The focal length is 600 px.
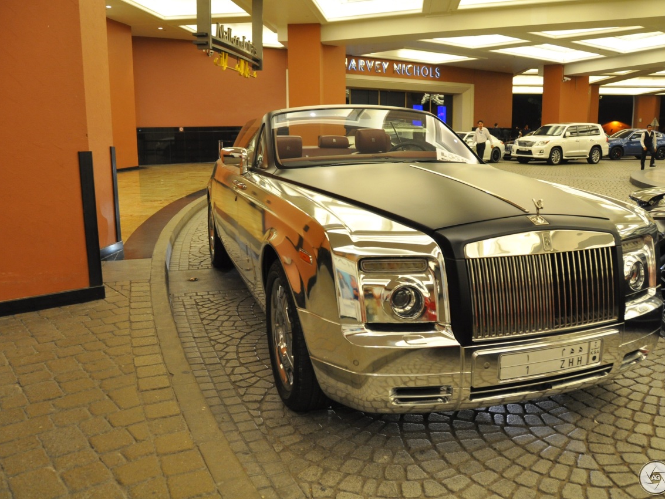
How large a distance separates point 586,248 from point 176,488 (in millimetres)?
2054

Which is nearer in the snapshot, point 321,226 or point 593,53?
point 321,226

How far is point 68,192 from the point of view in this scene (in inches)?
189

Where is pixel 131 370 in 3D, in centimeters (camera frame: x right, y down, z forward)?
(-117, 71, 352)

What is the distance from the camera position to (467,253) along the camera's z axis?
8.41 feet

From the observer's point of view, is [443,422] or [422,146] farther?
[422,146]

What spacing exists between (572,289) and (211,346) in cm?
255

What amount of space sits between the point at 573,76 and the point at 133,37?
21.0m

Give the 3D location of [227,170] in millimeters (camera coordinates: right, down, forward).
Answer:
(-950, -715, 5440)

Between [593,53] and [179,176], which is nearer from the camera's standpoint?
[179,176]

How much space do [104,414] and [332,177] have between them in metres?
1.81

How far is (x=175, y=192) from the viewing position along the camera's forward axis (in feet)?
42.5

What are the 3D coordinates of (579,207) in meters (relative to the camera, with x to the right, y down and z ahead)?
(1.26, -0.21, 3.01)

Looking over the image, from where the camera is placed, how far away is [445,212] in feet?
9.22

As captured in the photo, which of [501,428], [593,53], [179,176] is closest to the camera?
[501,428]

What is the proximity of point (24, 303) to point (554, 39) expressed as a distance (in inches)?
860

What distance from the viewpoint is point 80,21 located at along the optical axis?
16.2ft

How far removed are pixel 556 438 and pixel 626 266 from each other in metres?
0.91

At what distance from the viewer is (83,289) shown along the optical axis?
488 cm

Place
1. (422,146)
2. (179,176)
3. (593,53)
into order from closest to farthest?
1. (422,146)
2. (179,176)
3. (593,53)

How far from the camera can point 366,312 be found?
2548 mm

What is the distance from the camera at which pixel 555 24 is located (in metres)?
17.9

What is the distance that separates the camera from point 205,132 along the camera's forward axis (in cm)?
2339
